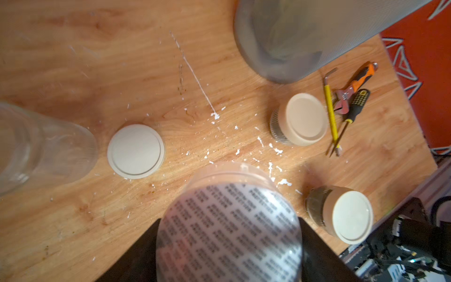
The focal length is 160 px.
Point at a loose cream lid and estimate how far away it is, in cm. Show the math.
Pixel: (135, 151)
Opposite edges: (119, 130), (152, 173)
Apparent size = √((152 − 119)² + (173 − 130)²) = 54 px
Actual size ≈ 8.0 cm
Depth = focal length × actual size / apparent size = 160 × 8.0 / 54 = 23.7 cm
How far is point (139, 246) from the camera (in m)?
0.072
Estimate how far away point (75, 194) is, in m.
0.234
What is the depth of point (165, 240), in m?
0.071
